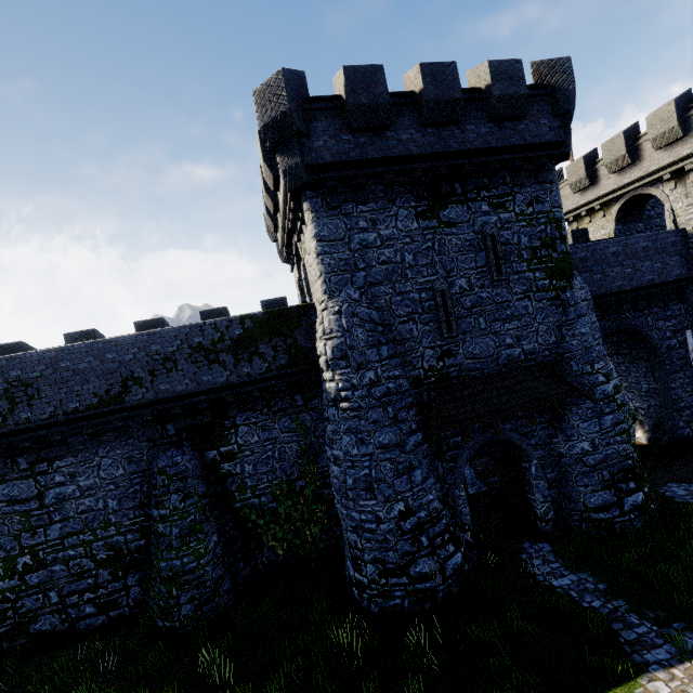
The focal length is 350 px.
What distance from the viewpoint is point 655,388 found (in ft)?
61.4

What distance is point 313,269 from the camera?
1255 cm

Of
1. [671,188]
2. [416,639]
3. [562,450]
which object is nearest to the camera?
[416,639]

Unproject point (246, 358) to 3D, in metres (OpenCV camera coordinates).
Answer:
(-3.89, 0.48, 13.47)

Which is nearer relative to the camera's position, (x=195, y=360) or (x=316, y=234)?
(x=316, y=234)

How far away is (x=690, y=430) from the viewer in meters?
18.7

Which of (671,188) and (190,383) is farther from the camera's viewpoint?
(671,188)

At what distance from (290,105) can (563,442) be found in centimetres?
1473

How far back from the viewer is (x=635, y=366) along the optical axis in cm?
1958

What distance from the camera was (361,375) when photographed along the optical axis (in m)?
11.0

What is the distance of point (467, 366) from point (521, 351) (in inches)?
89.7

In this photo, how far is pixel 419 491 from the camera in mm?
11164

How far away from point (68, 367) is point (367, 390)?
10594 mm

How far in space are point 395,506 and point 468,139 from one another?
40.9 feet

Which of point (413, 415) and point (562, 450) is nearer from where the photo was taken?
point (413, 415)

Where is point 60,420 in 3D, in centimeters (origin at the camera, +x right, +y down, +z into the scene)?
(-1005, 260, 1216)

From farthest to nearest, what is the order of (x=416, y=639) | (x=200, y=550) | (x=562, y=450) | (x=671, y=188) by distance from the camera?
(x=671, y=188) > (x=562, y=450) > (x=200, y=550) > (x=416, y=639)

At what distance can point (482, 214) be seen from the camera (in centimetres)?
1263

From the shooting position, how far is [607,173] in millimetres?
20922

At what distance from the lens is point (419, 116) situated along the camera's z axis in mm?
11656

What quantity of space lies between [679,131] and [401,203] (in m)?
16.1

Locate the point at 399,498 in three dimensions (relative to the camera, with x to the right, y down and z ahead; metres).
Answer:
(1.63, 4.72, 10.75)

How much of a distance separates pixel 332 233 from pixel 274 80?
4697 mm
